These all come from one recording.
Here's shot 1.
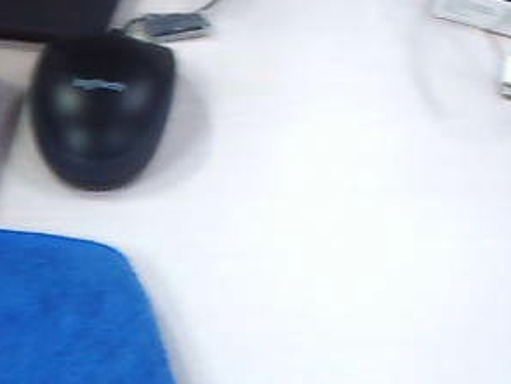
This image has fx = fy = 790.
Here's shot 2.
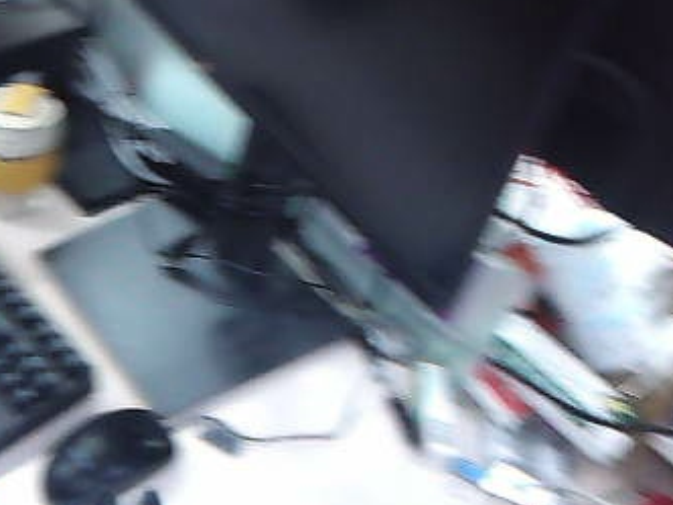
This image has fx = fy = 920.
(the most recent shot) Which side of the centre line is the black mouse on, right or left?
Left.
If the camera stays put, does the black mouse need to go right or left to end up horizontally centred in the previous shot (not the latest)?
Right.
